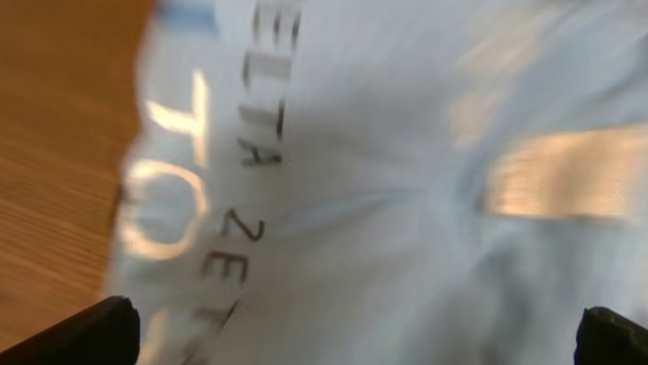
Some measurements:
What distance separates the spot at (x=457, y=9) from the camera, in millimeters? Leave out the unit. 146
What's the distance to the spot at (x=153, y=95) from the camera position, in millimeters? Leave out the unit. 165
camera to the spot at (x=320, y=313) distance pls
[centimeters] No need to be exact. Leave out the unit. 14
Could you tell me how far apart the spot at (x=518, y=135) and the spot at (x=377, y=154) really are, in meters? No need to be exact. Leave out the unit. 0.05
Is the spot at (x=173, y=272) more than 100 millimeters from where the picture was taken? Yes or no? Yes.
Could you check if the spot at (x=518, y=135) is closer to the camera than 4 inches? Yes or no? No.
